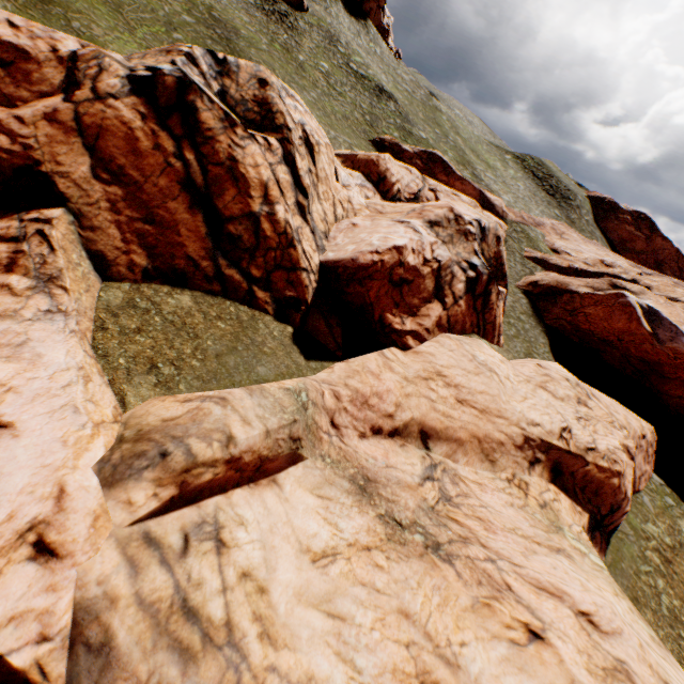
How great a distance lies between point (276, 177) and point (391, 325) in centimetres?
913

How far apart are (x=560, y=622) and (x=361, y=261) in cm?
1417

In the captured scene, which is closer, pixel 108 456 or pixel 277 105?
pixel 108 456

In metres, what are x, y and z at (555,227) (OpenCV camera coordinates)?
(29.69, -16.00, 47.62)

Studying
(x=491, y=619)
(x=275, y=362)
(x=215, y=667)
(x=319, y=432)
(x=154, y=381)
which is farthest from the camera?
(x=275, y=362)

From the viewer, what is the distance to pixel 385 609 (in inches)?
337

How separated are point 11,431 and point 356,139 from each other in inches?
1455

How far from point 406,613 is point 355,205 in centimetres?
2153

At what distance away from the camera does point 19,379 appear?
30.0 ft

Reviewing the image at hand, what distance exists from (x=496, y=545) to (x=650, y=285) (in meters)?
39.3

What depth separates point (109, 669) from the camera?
6148 millimetres

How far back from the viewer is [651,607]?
16.2 metres

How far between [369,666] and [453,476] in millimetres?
7380

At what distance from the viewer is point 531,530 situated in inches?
473

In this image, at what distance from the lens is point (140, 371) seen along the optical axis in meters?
11.8

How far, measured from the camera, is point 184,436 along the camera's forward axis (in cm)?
923

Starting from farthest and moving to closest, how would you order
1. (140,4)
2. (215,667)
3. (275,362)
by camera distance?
1. (140,4)
2. (275,362)
3. (215,667)

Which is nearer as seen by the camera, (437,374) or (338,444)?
(338,444)

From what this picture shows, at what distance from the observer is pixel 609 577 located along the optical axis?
11.4 m

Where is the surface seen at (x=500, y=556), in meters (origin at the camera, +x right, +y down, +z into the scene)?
(4.69, 6.33, 10.10)

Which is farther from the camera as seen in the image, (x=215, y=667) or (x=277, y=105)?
(x=277, y=105)

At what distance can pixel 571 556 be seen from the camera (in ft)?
36.6

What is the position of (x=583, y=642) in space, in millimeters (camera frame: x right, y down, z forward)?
(5618, 7013, 7973)
